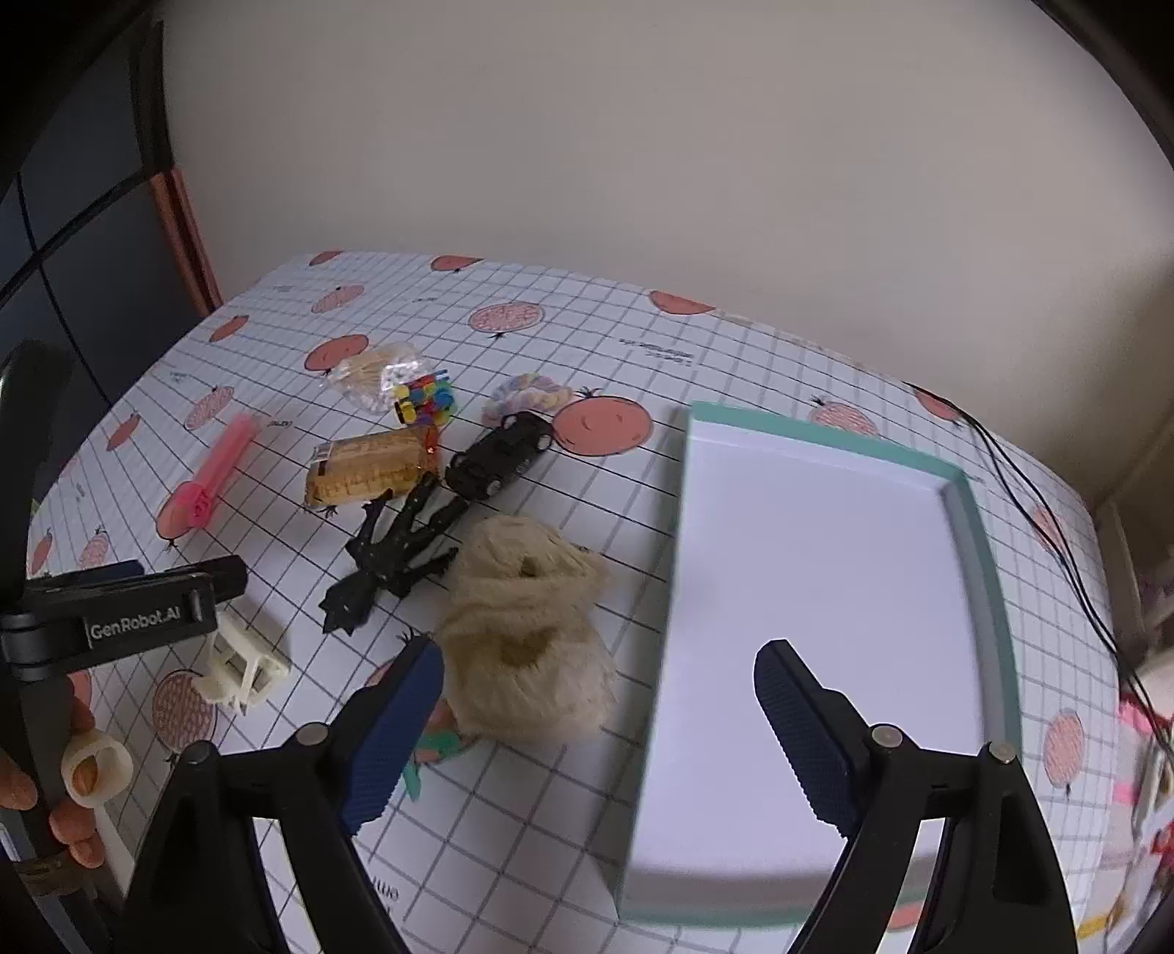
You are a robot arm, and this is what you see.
Can I get the width of the cream knitted cloth seen at column 527, row 667 (mm)? Reply in plain English. Looks like 71mm.
What's the distance from my viewpoint to the cream knitted cloth seen at column 527, row 667 (mm)? Reply in plain English. Somewhere near 186mm.
